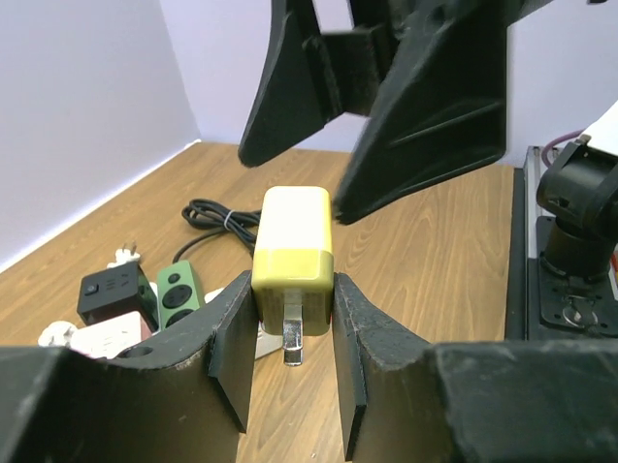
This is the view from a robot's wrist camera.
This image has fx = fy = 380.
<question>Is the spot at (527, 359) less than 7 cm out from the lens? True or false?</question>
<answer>true</answer>
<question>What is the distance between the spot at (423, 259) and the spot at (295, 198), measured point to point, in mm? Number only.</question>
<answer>388</answer>
